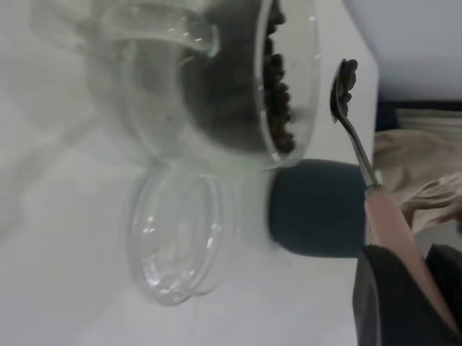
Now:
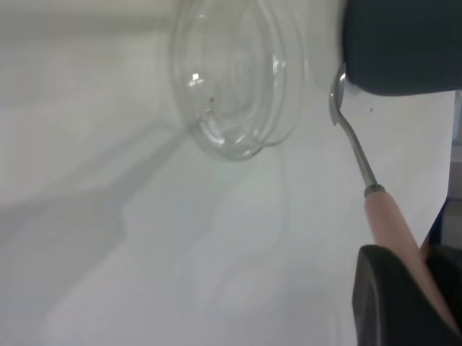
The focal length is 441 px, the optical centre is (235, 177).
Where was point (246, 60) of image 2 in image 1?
[190, 219]
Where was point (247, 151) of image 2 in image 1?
[177, 297]
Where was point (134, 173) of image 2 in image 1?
[79, 310]
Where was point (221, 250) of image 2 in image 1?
out of view
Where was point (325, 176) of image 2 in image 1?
[243, 327]
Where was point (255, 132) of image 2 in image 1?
[188, 280]
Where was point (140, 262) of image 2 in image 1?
out of view
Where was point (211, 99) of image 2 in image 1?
[157, 249]
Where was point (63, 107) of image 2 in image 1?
[38, 248]
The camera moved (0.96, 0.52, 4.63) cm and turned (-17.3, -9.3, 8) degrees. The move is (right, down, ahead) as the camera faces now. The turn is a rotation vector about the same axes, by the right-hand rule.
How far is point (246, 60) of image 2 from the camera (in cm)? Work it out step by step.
Match in image 1: (190, 219)
Lens distortion: small
Without the rotation = (190, 219) rotated by (17.3, 9.3, -8) degrees = (259, 86)
Shift in y = 86 − 60 = 26 px
Pixels from centre = 86 − 177 = -91 px
Depth = (focal length × move down − pixels from centre × move ahead) ÷ shift = (441 × 0.52 − (-91) × 4.63) ÷ 26 = (229.32 − (-421.33)) ÷ 26 = 650.65 ÷ 26 = 25.0 cm
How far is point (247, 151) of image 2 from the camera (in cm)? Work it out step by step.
Match in image 1: (177, 297)
Lens distortion: small
Without the rotation = (177, 297) rotated by (17.3, 9.3, -8) degrees = (257, 162)
Shift in y = 162 − 151 = 11 px
Pixels from centre = 162 − 177 = -15 px
Depth = (focal length × move down − pixels from centre × move ahead) ÷ shift = (441 × 0.52 − (-15) × 4.63) ÷ 11 = (229.32 − (-69.45)) ÷ 11 = 298.77 ÷ 11 = 27.2 cm
